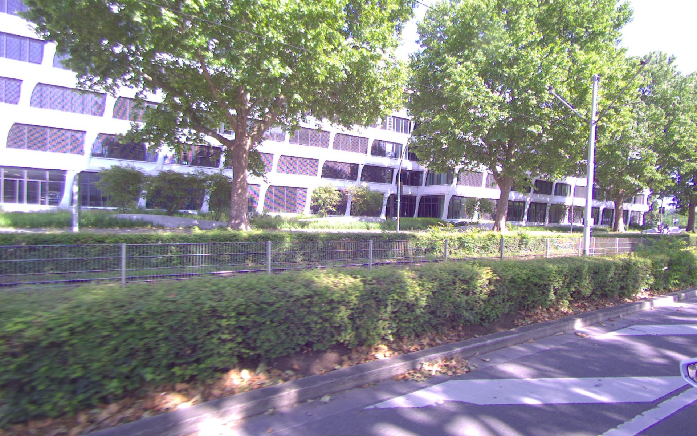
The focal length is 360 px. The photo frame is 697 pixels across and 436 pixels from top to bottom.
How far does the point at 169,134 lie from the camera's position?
65.8 ft

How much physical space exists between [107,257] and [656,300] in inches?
477

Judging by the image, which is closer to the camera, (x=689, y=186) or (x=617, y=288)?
(x=617, y=288)

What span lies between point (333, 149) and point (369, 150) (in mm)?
5436

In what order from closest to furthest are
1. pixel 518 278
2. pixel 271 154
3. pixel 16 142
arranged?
pixel 518 278 → pixel 16 142 → pixel 271 154

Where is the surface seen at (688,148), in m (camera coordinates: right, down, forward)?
(37.88, -7.73, 40.09)

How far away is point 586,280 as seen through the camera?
20.5 ft

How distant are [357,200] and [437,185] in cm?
1723

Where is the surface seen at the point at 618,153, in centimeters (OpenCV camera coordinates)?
(2975, -715, 3972)

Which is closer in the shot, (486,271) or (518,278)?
(486,271)

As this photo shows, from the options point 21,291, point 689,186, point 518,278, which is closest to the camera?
point 518,278

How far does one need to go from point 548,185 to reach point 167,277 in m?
65.1

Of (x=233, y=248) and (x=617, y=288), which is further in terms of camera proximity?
(x=233, y=248)

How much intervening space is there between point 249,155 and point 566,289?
63.8 feet

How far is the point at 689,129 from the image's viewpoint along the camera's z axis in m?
38.9

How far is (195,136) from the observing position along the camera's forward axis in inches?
968

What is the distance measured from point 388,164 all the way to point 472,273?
46.1m

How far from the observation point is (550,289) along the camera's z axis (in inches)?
226

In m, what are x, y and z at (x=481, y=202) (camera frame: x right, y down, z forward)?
(15.25, -2.10, 41.95)

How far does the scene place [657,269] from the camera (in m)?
8.02

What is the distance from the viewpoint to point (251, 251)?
10.3 m

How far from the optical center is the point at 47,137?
3111 cm

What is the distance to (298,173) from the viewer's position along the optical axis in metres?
43.0
